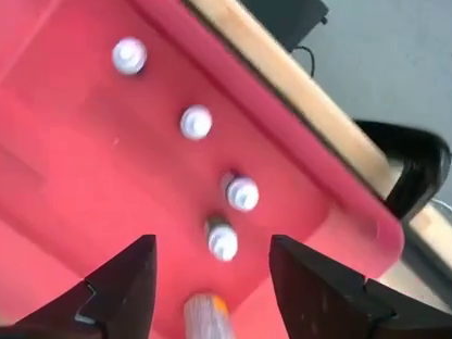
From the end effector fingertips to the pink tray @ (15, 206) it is 19.1 centimetres.
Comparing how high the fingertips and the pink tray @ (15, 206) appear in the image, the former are lower.
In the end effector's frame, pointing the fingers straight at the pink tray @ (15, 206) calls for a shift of 13.1 centimetres left and 4.0 centimetres down.
